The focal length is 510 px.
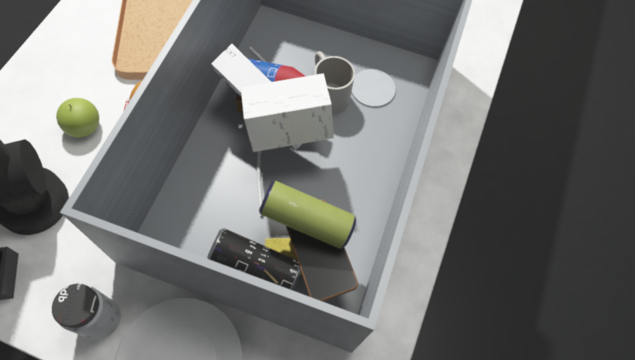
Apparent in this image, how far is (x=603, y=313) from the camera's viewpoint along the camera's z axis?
1.475 metres

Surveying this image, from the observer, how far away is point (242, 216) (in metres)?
0.856

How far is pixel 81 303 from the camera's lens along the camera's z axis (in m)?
0.678

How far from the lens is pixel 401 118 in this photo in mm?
956

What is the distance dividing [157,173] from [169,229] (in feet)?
0.306

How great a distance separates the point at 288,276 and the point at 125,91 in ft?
1.606

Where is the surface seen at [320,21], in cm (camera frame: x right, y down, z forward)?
(0.7, -32.4, 103.8)

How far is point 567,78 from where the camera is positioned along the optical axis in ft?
6.013

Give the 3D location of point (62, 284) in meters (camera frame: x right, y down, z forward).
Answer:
(-0.400, 0.164, 0.795)

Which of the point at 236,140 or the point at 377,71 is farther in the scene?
the point at 377,71

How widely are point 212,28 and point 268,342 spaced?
1.695 ft

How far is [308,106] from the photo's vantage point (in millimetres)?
741

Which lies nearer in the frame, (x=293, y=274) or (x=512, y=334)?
(x=293, y=274)

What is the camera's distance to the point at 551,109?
177.0cm

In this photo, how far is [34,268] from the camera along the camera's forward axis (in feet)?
2.635

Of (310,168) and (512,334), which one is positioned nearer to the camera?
(310,168)

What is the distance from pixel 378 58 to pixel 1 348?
1.228m
